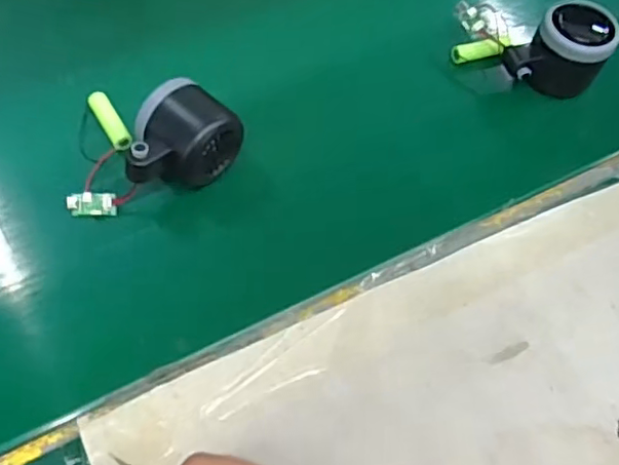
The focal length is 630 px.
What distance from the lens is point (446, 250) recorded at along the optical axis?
16.54 inches

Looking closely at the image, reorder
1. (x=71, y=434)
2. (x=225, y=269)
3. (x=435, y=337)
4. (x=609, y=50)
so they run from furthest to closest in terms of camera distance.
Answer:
(x=609, y=50) > (x=225, y=269) > (x=435, y=337) > (x=71, y=434)

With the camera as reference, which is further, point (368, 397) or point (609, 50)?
point (609, 50)

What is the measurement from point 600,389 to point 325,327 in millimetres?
169

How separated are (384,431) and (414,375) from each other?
0.038 meters

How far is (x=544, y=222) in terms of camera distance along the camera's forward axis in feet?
1.444

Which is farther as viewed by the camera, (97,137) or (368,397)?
(97,137)

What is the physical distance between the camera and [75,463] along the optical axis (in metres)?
0.336

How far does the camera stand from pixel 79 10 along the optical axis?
0.580 m

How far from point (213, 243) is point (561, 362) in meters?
0.234

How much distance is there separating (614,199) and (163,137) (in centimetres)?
32.1

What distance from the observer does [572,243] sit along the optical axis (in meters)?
0.432

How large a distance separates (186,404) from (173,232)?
0.125 m

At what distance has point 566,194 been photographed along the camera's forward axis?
456 mm

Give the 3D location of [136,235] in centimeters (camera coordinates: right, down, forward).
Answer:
(-11.8, 0.2, 42.4)

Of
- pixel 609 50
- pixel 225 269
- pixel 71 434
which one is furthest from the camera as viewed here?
pixel 609 50

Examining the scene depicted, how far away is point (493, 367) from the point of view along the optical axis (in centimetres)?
37.9

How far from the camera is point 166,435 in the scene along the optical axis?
0.342 meters

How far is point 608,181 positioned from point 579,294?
0.103 m

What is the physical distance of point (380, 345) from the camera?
1.238 feet

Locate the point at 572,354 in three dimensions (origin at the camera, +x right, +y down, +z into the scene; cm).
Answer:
(16.2, 7.5, 38.9)

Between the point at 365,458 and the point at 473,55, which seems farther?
the point at 473,55

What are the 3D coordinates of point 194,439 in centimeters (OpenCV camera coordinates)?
(-6.3, 11.3, 34.1)
